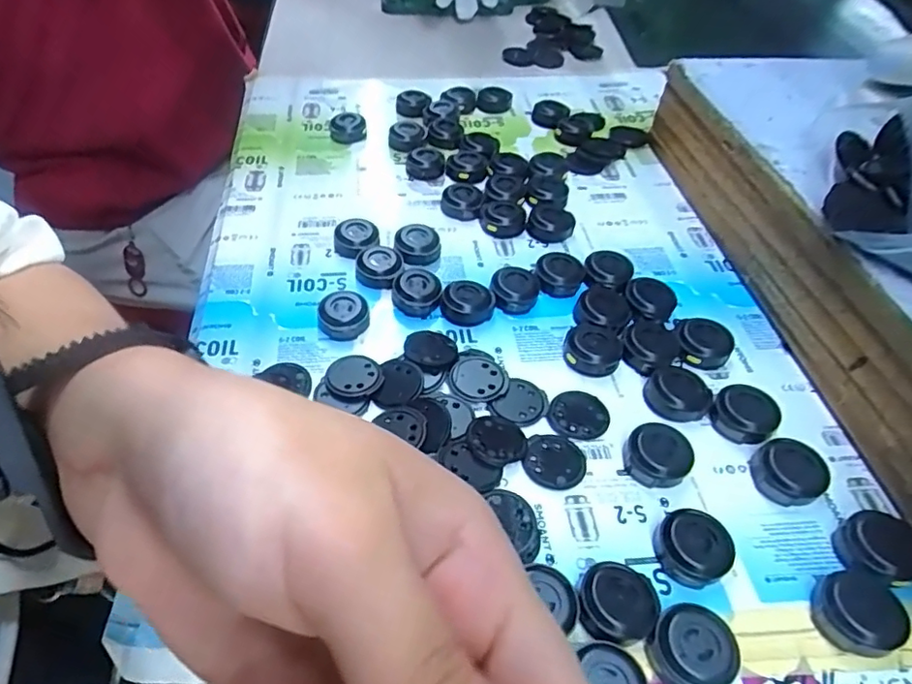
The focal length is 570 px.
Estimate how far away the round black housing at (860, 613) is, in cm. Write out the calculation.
Endpoints: (810, 616), (909, 616)
Actual span ≈ 3.9 cm
Apparent span = 909 - 810 = 99 px
Distance from the camera = focal length * actual span / apparent span = 570 * 3.9 / 99 = 22.5 cm
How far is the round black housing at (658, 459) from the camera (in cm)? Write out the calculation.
Endpoints: (623, 455), (694, 455)
Actual span ≈ 3.4 cm
Apparent span = 694 - 623 = 71 px
Distance from the camera = focal length * actual span / apparent span = 570 * 3.4 / 71 = 27.3 cm
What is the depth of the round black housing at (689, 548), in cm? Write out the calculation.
Endpoints: (653, 548), (735, 548)
Actual span ≈ 3.5 cm
Apparent span = 735 - 653 = 82 px
Distance from the camera = focal length * actual span / apparent span = 570 * 3.5 / 82 = 24.3 cm
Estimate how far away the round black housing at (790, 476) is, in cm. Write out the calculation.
Endpoints: (750, 473), (830, 473)
Actual span ≈ 3.7 cm
Apparent span = 830 - 750 = 80 px
Distance from the camera = focal length * actual span / apparent span = 570 * 3.7 / 80 = 26.4 cm
